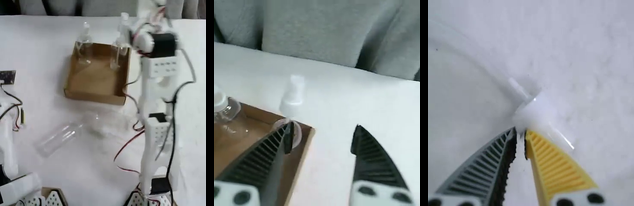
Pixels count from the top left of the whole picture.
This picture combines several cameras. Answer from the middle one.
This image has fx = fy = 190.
Along the camera's viewing axis, the box at (x=222, y=158) is 0.30 m out.
Of the point at (x=309, y=187) and the point at (x=306, y=93), the more distant from the viewpoint is the point at (x=306, y=93).
Measured from the camera, the closer of the point at (x=242, y=70) and the point at (x=416, y=181) is the point at (x=416, y=181).
The distance from the camera to the point at (x=215, y=168) comes out to 0.29 m.
The point at (x=310, y=149) sits 0.32 m from the camera.
The point at (x=221, y=30) lies at roughly 0.40 m from the camera.
